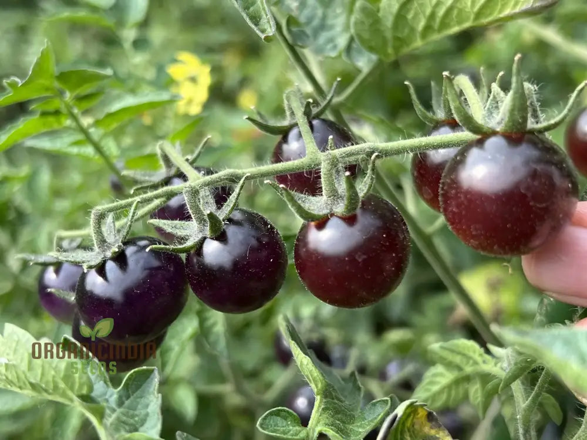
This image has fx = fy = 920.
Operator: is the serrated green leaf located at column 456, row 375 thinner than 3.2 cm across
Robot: yep
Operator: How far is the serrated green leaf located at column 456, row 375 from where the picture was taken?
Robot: 22.3 cm
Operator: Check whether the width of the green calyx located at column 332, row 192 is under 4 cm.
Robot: yep
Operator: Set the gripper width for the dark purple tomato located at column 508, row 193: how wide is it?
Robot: 2.5 cm
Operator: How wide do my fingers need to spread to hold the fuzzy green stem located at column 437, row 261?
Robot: 0.4 cm
